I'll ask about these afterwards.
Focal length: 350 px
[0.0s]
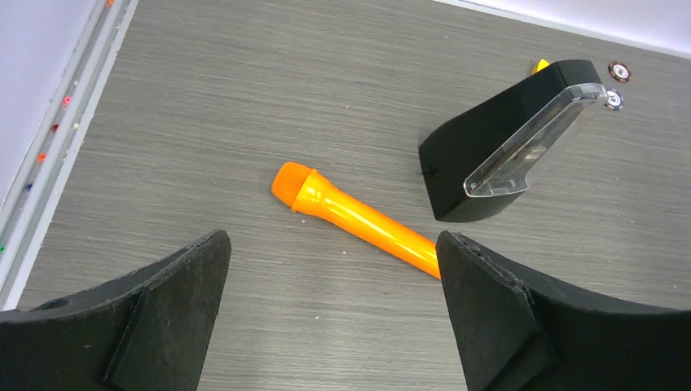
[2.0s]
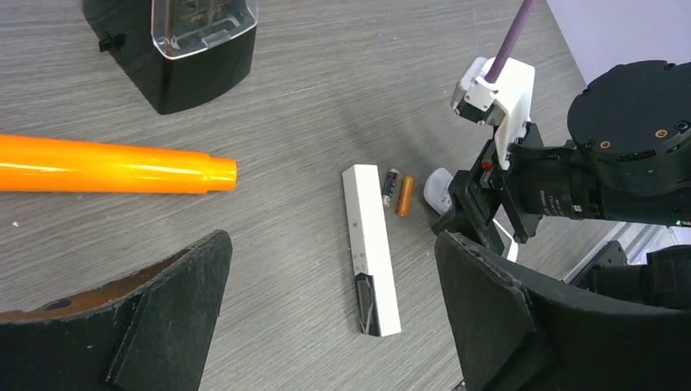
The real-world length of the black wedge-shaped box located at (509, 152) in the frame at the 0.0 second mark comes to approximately 19.8cm.
